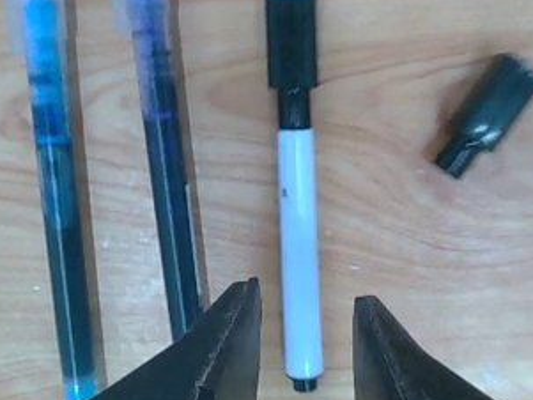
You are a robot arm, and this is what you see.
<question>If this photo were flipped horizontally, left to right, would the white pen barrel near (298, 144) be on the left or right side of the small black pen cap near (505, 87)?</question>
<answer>Right.</answer>
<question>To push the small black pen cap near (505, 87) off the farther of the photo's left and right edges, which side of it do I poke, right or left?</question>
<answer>Right.</answer>
